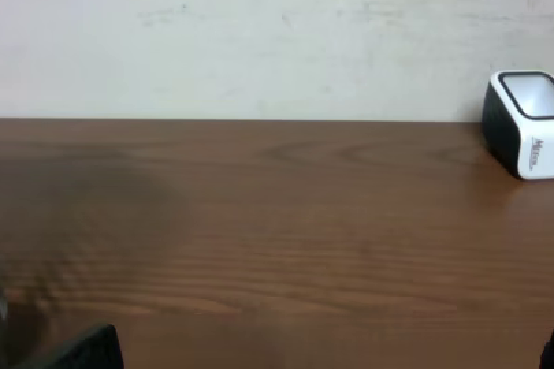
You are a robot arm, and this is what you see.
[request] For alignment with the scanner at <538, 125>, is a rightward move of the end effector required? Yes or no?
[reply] yes
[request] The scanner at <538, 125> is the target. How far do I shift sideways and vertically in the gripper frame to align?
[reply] right: 21.7 cm, down: 6.6 cm
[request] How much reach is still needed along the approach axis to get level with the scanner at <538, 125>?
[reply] ~37.2 cm
